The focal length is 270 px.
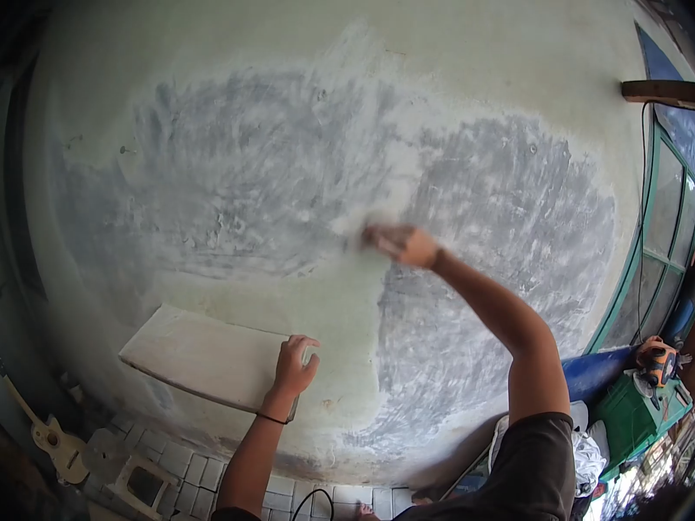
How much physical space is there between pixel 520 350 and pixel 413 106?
0.437 meters

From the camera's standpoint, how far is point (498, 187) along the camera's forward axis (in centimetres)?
45.8

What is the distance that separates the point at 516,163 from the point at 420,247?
0.275 metres

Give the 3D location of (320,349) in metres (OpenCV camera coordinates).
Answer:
(-0.069, 0.228, 0.658)

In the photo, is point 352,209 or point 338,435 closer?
point 352,209

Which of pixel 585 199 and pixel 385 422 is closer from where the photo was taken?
pixel 585 199

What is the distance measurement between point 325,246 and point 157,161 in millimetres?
465

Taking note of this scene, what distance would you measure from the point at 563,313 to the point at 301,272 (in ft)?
2.357

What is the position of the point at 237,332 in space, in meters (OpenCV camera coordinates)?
(-0.289, 0.187, 0.640)

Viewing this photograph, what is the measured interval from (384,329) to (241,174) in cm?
47.3

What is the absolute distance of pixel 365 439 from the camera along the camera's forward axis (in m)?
0.834

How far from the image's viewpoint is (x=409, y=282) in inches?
22.18

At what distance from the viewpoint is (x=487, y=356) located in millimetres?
635

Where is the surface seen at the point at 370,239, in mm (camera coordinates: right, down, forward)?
(43, -41, 511)

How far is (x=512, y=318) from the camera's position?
1.042 ft

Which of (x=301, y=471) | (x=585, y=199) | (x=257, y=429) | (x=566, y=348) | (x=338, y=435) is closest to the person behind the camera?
(x=257, y=429)

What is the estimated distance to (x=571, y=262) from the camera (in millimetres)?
500

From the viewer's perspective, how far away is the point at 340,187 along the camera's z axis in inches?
19.30

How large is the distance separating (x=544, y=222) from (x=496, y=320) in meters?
0.308

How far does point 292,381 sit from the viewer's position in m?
0.445

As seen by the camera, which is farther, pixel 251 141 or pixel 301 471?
pixel 301 471

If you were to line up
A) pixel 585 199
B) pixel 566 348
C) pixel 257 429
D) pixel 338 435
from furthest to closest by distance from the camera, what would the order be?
pixel 338 435
pixel 566 348
pixel 585 199
pixel 257 429

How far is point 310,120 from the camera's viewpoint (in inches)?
17.38
